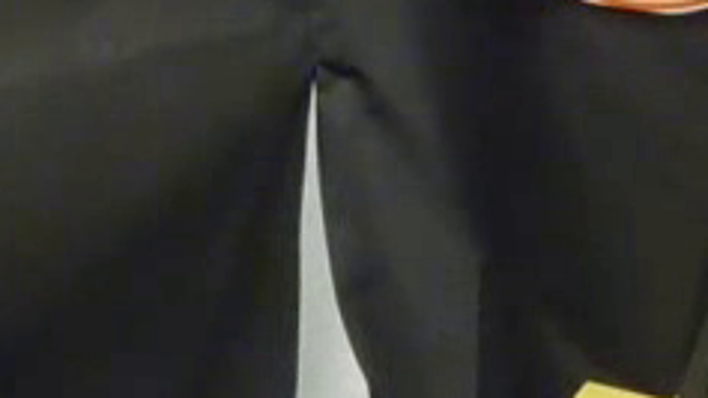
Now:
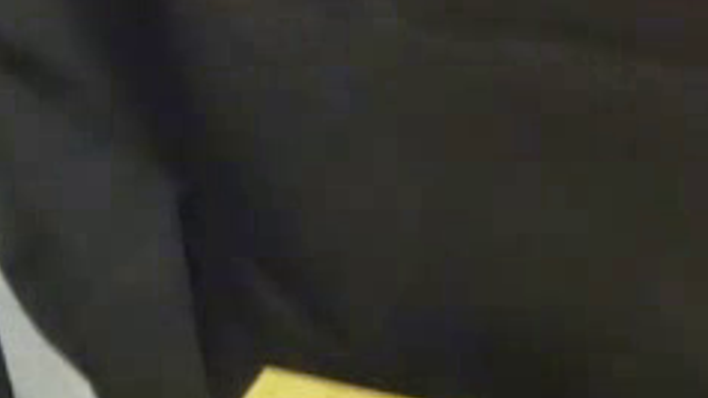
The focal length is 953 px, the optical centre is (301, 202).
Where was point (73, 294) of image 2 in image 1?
[390, 318]
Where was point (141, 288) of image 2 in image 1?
[446, 325]
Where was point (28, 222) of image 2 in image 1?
[368, 249]
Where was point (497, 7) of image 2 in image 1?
out of view
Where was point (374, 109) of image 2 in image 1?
out of view
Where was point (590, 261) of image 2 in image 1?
out of view
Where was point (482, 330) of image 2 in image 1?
out of view
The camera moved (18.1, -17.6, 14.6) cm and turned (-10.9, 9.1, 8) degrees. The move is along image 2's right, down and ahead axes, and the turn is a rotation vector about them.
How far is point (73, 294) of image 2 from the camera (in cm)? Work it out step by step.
Same point in image 1: (390, 318)
Lens distortion: too large to triangulate
Estimated depth ≈ 104.9 cm
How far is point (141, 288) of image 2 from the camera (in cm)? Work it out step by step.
Same point in image 1: (446, 325)
Lens distortion: too large to triangulate
Estimated depth ≈ 104.8 cm
